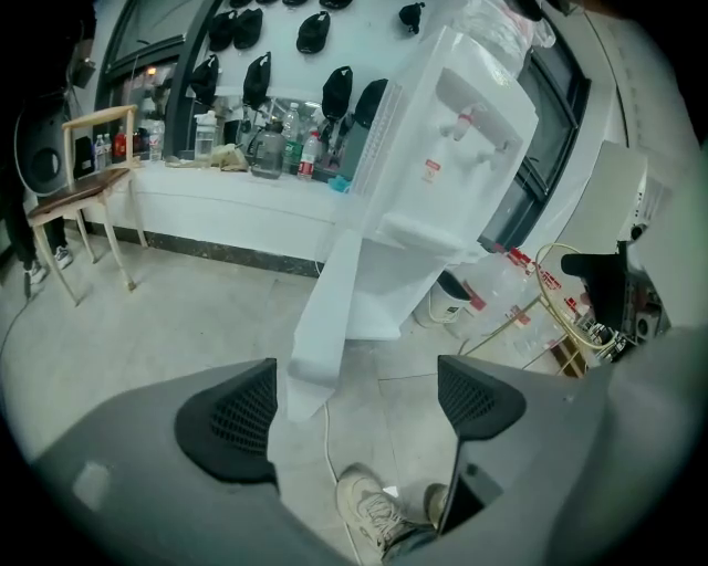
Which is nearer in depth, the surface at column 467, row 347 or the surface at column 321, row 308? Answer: The surface at column 321, row 308.
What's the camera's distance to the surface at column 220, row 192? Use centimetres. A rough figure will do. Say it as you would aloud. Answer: Forty-eight centimetres.
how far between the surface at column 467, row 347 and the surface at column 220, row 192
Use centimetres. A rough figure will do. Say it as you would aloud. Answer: One hundred thirty-one centimetres.
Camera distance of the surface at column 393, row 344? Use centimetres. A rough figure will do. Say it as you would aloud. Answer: Sixty-four centimetres.
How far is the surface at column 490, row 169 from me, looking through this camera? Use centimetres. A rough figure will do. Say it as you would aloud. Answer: Twenty-eight centimetres.
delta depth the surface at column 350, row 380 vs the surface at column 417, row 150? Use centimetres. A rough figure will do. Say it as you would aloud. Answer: Twenty-three centimetres.
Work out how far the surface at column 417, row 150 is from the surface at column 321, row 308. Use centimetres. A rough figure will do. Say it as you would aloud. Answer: Thirty-one centimetres.
